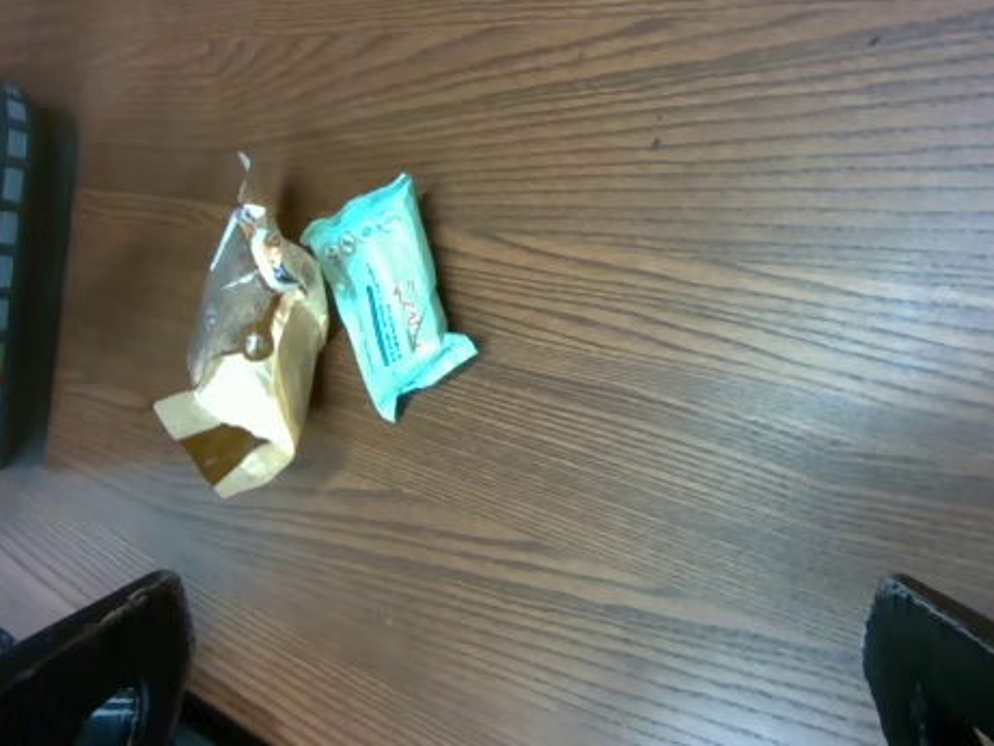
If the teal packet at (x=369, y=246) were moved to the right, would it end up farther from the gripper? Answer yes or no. No.
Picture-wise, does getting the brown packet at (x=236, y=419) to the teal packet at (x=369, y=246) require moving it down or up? Up.
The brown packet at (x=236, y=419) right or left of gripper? Left.
